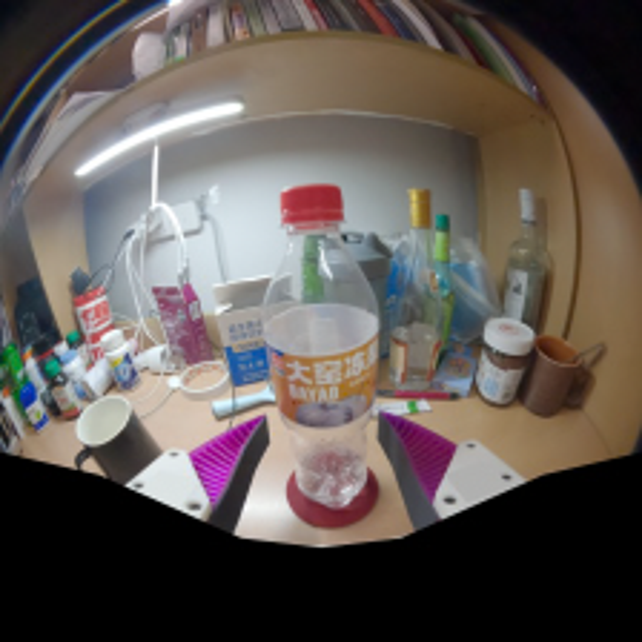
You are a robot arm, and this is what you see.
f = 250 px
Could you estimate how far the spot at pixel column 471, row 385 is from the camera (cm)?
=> Around 35.2 centimetres.
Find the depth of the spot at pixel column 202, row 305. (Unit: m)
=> About 0.612 metres.
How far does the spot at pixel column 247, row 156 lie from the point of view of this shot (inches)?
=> 18.7 inches or so.
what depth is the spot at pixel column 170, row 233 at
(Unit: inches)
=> It's about 20.7 inches away.
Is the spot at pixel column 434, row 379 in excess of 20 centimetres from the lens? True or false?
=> true
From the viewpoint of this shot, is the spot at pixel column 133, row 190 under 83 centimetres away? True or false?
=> true
